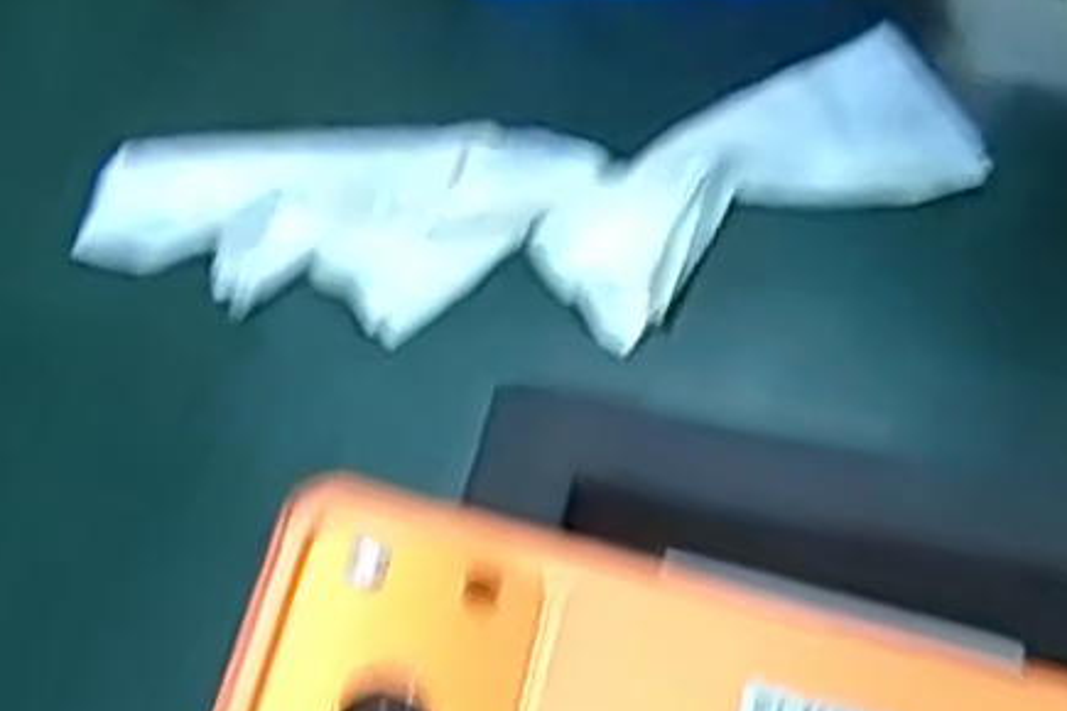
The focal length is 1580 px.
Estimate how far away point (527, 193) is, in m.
0.352
